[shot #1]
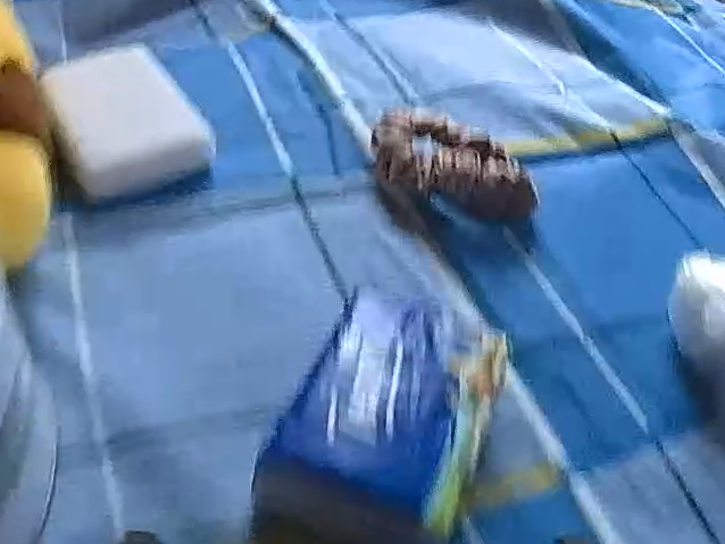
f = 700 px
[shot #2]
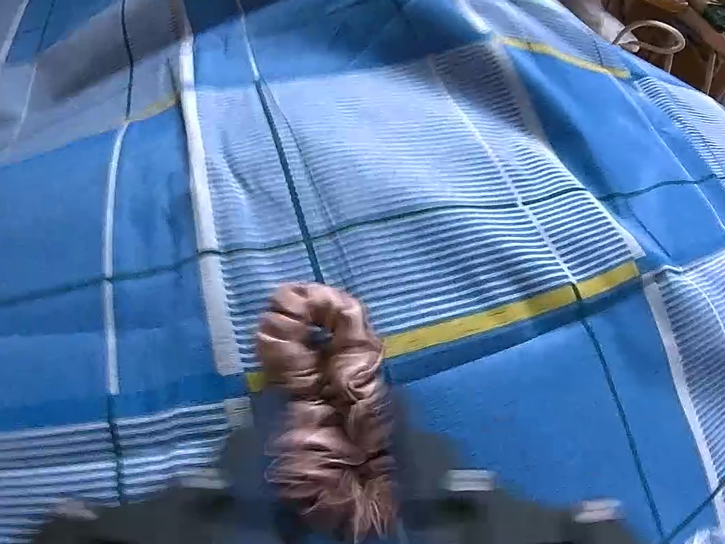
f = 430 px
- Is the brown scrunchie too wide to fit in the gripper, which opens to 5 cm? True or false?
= False.
